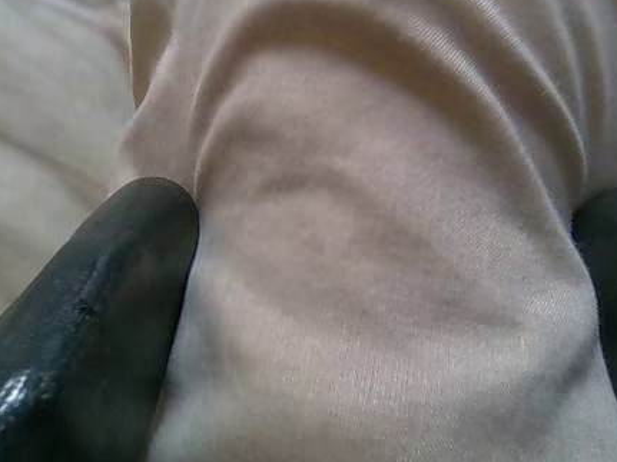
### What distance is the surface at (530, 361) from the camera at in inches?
Approximately 2.7 in.

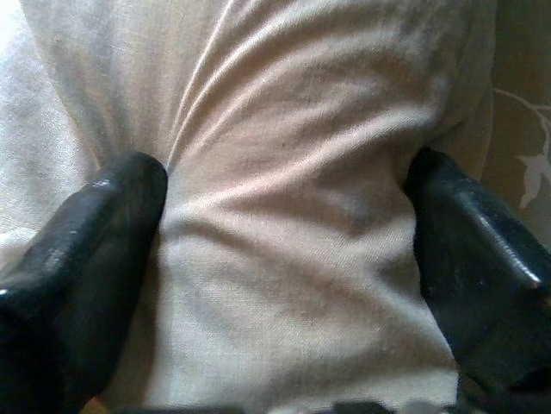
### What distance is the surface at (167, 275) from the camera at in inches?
Approximately 3.1 in.

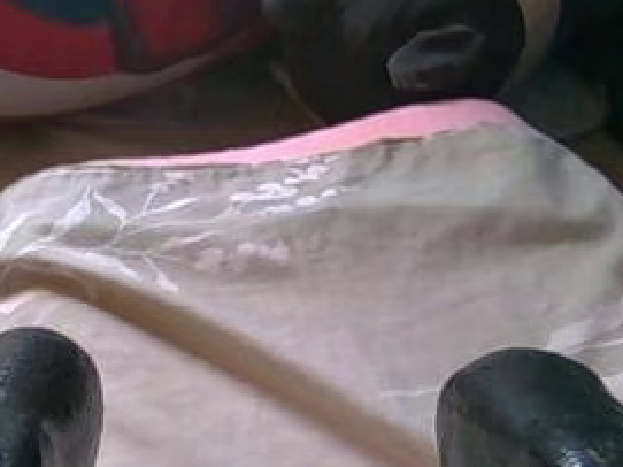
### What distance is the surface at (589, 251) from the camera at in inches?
Approximately 19.5 in.

